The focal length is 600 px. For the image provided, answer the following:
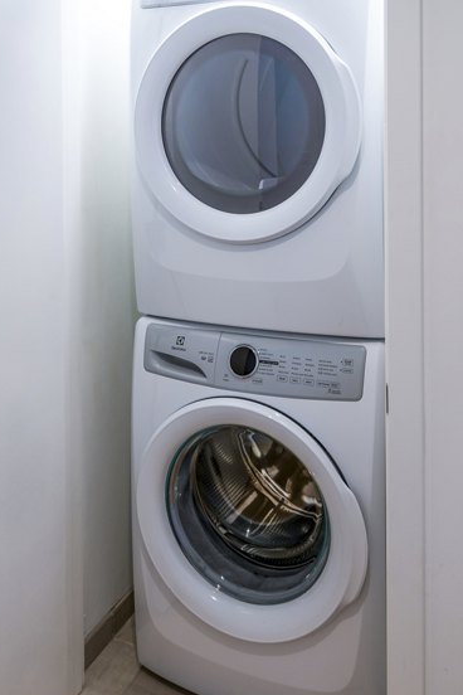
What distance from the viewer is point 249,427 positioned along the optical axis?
1.39 meters

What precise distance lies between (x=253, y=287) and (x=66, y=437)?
0.58 meters

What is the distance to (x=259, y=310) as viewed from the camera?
4.48 ft

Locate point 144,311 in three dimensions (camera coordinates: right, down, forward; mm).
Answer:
(-222, -94, 1525)

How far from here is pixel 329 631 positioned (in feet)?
4.59

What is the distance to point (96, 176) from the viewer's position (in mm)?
1597

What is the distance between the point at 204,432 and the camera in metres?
1.47

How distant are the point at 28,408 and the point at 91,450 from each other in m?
0.47

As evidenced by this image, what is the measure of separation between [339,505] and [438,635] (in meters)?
0.29

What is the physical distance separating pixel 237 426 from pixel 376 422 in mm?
343

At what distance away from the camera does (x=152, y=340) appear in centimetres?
151

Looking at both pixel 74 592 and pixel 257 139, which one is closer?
pixel 257 139

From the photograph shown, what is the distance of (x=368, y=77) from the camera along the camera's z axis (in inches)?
47.0

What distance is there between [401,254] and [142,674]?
1374 millimetres

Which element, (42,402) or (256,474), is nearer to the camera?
(42,402)

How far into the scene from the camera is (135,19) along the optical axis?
138cm

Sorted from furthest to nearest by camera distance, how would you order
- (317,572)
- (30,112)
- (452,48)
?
(317,572), (30,112), (452,48)

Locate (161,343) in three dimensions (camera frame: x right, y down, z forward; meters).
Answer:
(-0.17, -0.01, 1.49)

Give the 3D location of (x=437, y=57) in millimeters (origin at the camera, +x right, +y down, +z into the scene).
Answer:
(362, -510, 1003)

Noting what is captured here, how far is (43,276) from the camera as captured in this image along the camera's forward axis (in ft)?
4.21

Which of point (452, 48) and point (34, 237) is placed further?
point (34, 237)

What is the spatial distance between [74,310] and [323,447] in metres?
0.69

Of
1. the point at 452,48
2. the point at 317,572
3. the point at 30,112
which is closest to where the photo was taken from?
the point at 452,48
